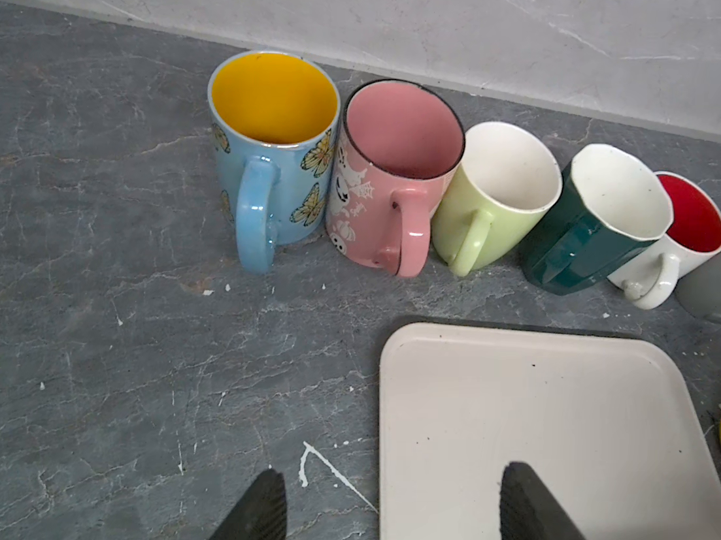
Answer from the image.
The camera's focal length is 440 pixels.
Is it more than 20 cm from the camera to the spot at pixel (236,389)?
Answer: Yep
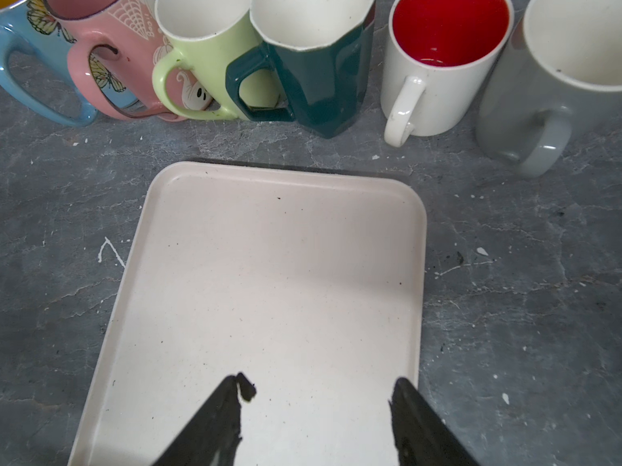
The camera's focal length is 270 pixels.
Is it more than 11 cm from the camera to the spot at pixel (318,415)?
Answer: Yep
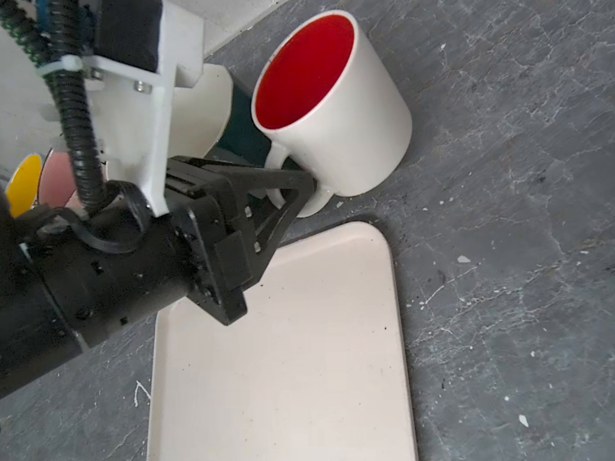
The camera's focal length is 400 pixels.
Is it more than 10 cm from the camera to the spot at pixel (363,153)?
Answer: Yep
